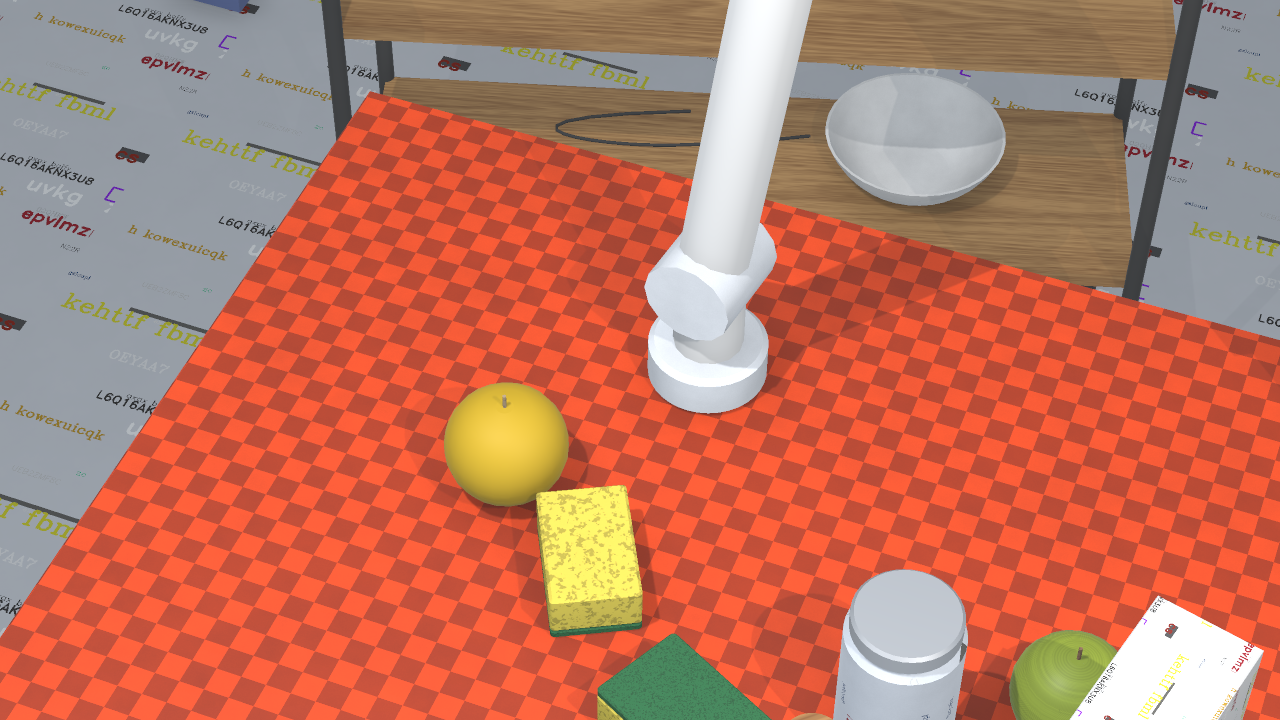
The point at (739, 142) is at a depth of 161 centimeters.
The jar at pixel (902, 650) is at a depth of 150 centimeters.
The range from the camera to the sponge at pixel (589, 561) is 166 centimeters.
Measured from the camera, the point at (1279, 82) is 330 centimeters away.
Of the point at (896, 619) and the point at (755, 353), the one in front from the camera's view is the point at (896, 619).
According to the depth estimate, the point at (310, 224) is 192 centimeters from the camera.
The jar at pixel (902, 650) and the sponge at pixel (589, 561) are 25 centimeters apart.
